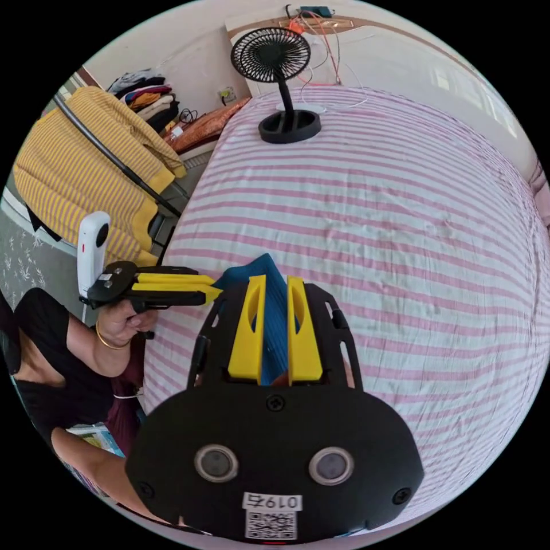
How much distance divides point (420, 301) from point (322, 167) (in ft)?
0.882

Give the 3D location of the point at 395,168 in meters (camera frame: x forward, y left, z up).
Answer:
(0.207, -0.218, 0.202)

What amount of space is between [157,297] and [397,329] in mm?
304

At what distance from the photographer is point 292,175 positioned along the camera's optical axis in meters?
0.255

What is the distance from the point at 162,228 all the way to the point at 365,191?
5.057 ft

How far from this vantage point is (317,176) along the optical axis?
242 millimetres

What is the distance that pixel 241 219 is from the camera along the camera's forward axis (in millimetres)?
256

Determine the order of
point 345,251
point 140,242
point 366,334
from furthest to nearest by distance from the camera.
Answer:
point 140,242, point 345,251, point 366,334

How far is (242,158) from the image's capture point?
0.988 feet

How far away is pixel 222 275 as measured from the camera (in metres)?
0.234

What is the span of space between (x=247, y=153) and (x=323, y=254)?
1.001 ft

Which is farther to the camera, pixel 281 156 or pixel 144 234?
pixel 144 234

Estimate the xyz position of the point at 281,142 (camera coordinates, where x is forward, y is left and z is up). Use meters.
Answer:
(0.284, -0.010, 0.304)

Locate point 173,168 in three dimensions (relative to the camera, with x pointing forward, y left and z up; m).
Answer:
(0.501, 0.439, 0.466)

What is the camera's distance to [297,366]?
61 millimetres

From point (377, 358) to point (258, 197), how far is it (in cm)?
30.2

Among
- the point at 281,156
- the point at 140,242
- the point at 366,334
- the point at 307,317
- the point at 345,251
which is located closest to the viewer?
the point at 307,317

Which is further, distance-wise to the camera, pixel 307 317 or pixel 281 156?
pixel 281 156

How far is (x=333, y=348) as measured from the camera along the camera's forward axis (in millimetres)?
68

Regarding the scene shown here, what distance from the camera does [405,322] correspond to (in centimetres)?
15.8

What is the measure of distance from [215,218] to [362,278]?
0.262 meters

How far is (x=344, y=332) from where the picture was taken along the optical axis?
75mm

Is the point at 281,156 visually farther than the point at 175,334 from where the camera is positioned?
Yes
